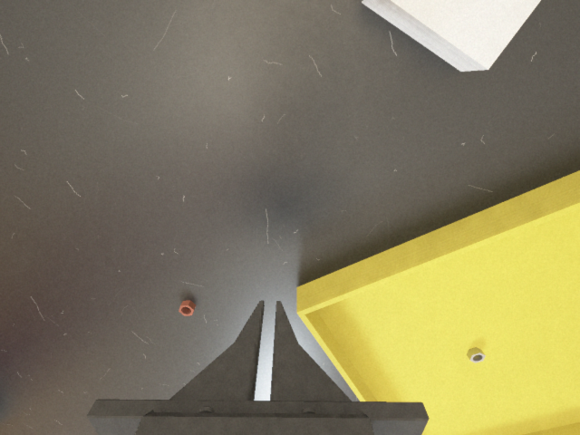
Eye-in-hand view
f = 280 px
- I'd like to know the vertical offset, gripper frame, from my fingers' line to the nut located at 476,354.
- down 7.0 cm
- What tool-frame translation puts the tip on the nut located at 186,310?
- left 6.4 cm / down 4.0 cm / forward 3.3 cm
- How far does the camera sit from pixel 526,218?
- 13.8 cm
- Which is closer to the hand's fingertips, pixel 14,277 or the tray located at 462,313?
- the tray located at 462,313
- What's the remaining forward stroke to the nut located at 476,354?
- 2.0 cm
